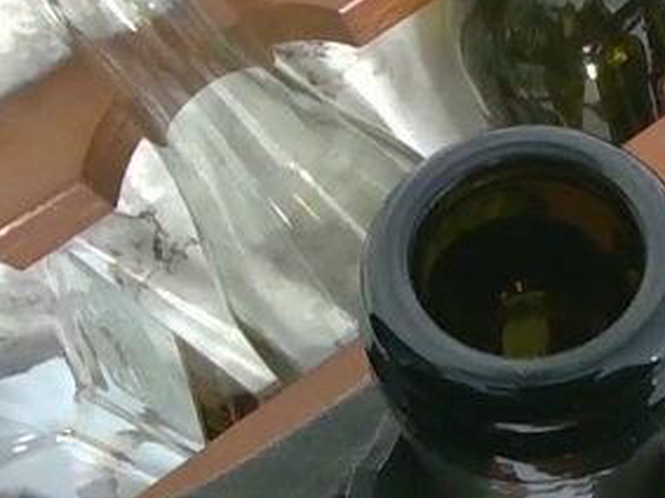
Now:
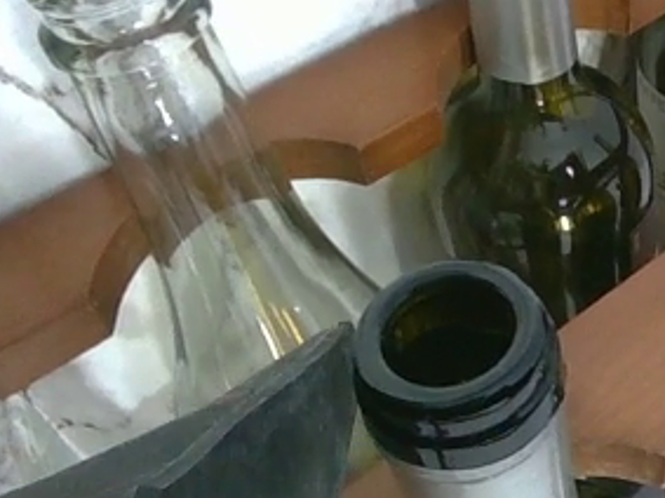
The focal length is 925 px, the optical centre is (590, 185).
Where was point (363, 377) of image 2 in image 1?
moved
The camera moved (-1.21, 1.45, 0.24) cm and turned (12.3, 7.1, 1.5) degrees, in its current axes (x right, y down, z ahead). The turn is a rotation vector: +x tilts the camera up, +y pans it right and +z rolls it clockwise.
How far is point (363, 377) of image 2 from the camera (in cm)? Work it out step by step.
In image 1: it moved, so can't triangulate
Depth ≈ 11.9 cm
